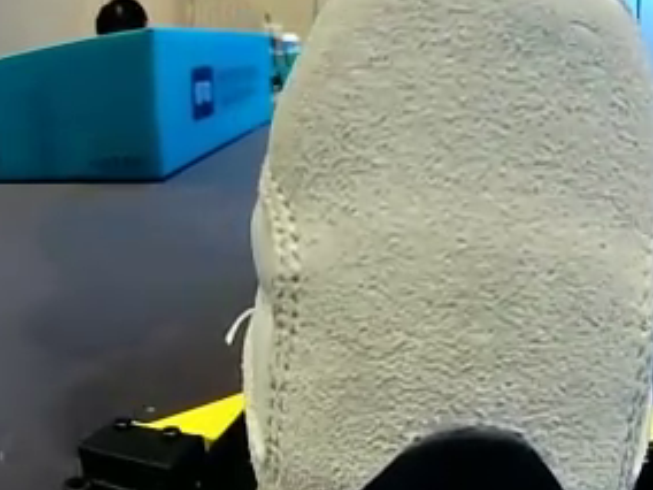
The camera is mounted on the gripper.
what depth is pixel <398, 111> at
Measure in centimetres. Answer in JSON.
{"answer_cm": 7.1}
which one is more distant pixel <304, 362> or pixel <219, 148>
Answer in JSON.
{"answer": "pixel <219, 148>"}
Estimate the depth separation of pixel <65, 125> relative to pixel <364, 65>. Measure in centimetres. Answer in JSON.
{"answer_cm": 36.7}
Quick check: how far is pixel <90, 470> from pixel <566, 272>? Measure in centimetres. Answer in JSON.
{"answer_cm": 9.6}
